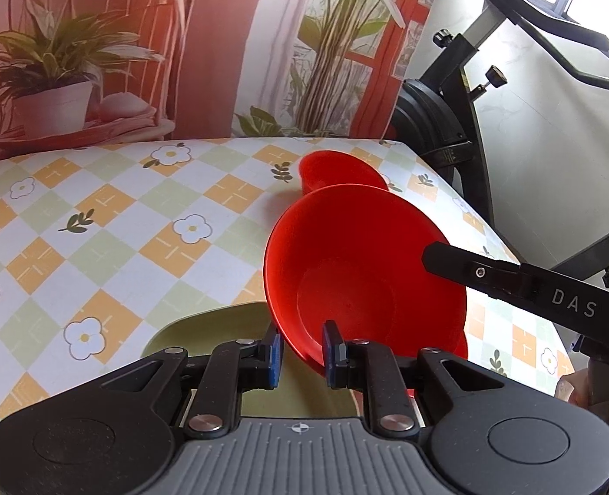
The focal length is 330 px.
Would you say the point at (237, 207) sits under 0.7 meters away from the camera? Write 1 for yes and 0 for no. 1
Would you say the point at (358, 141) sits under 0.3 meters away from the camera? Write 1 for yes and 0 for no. 0
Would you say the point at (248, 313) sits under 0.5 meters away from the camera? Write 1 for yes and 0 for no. 1
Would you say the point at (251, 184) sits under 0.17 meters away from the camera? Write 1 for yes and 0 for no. 0
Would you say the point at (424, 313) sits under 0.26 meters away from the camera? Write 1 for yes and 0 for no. 1
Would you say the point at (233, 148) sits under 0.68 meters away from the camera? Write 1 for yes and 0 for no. 1
